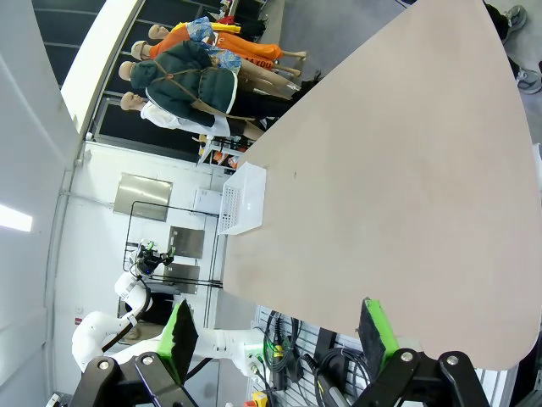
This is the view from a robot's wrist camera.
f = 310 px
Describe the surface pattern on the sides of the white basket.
The basket's sides are perforated with small holes.
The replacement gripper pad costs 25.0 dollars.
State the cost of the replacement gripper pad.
The replacement gripper pad costs 25.0 dollars.
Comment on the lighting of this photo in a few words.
Bright indoor lighting
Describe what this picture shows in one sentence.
A sideways view from a robot gripper shows a large beige tabletop with a white basket at its edge, a white robot arm, and clothed mannequins in the background.
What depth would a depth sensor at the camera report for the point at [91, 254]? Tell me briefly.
Looks like 3761 mm.
